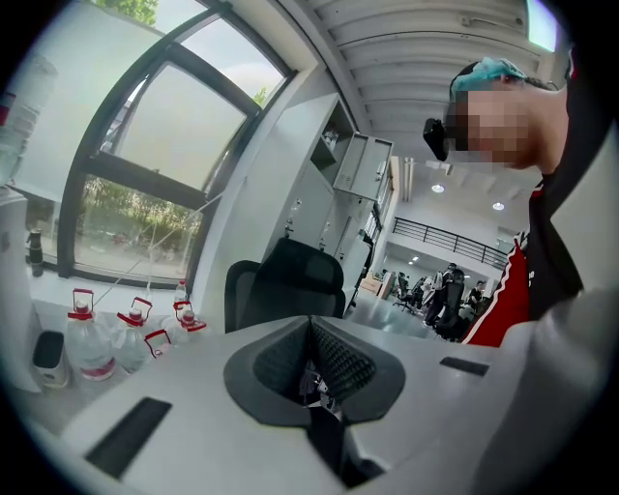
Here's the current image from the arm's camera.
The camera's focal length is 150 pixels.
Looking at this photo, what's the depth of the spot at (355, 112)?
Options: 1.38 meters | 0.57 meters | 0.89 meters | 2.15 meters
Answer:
1.38 meters
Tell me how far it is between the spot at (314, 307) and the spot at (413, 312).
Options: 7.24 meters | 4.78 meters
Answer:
4.78 meters
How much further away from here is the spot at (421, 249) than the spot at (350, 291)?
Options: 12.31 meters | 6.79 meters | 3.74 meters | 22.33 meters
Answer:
3.74 meters
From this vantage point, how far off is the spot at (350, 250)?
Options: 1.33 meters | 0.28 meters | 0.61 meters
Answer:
1.33 meters
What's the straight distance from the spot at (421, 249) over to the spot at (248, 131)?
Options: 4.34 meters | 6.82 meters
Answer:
6.82 meters
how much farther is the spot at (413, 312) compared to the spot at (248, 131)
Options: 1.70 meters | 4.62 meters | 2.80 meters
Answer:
2.80 meters
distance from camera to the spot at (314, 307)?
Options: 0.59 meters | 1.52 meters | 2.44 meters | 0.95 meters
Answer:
0.59 meters
